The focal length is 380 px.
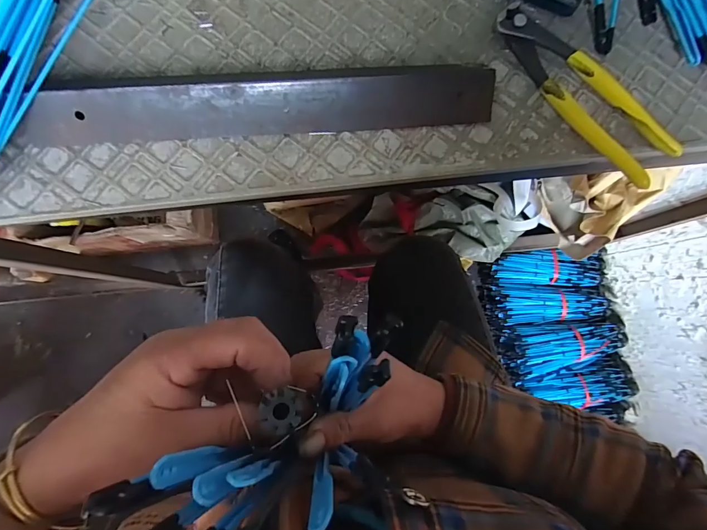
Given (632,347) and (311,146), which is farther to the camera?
(632,347)

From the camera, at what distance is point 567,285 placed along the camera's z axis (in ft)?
3.095

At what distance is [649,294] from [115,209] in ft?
3.386

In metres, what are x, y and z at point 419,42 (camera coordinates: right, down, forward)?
(0.051, -0.170, 0.290)

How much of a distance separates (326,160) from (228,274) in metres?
0.238

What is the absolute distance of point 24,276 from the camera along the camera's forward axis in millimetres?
872

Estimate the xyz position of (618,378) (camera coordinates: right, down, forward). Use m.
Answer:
(0.665, 0.284, 0.915)

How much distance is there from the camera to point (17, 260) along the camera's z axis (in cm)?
79.2

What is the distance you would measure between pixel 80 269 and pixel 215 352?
0.836m

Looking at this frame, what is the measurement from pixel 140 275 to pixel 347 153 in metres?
0.795

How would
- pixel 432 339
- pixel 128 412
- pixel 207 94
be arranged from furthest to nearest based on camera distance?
1. pixel 432 339
2. pixel 207 94
3. pixel 128 412

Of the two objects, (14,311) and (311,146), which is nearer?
(311,146)

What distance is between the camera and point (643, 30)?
29.1 cm

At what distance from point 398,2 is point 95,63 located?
0.226 m

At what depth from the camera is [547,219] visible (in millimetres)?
800

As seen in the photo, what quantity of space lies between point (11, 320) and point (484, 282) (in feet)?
3.960

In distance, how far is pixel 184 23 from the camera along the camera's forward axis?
0.964ft

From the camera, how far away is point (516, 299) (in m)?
0.912

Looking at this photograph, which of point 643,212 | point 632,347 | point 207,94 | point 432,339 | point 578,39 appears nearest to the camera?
point 207,94

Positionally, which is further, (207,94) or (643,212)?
(643,212)

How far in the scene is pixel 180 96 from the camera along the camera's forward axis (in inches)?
10.32

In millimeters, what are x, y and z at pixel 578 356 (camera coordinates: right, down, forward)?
(548, 223, 893)

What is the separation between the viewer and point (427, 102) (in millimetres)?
274
